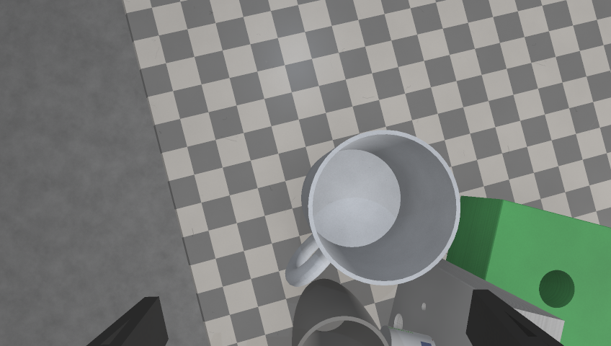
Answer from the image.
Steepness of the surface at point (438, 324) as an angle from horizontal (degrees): 90
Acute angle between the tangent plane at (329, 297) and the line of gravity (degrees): 2
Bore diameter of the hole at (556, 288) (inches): 0.9
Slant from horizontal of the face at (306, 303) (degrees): 87
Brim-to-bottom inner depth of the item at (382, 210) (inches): 3.0
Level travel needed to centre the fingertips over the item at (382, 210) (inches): 1.9
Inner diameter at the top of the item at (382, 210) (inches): 2.9
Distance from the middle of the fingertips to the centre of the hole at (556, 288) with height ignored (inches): 6.5
